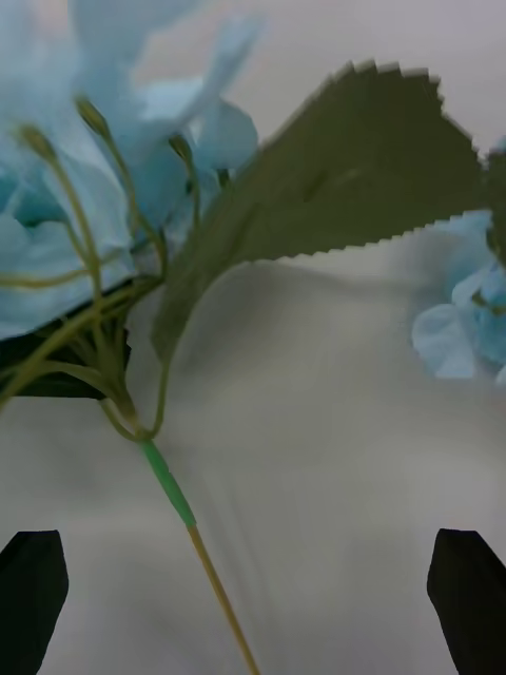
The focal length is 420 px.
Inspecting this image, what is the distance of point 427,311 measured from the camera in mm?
183

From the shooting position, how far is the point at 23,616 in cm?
8.3

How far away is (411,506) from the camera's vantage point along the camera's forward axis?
0.180 meters

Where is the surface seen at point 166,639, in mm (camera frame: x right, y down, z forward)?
(-32, 113, 153)

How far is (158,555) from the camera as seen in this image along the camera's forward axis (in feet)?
0.505

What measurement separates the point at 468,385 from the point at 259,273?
0.110m

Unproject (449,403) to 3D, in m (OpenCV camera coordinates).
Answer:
(0.090, 0.030, 0.187)

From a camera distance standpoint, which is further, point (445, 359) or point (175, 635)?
point (445, 359)

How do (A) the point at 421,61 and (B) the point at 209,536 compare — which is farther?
(A) the point at 421,61

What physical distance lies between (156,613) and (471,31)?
29.5cm

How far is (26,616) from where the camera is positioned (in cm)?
8.3

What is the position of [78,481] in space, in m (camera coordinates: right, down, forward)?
(-0.062, 0.052, 0.148)

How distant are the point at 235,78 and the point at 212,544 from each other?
0.188m

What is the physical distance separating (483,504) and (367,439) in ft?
0.223

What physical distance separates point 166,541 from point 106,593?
0.027 meters

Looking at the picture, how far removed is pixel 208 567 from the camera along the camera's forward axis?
157 mm

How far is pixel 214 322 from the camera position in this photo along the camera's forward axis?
163 millimetres

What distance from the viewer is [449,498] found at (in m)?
0.185

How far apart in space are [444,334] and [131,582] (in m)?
0.163

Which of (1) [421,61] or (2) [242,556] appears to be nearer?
(2) [242,556]

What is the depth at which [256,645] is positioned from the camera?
0.528 ft
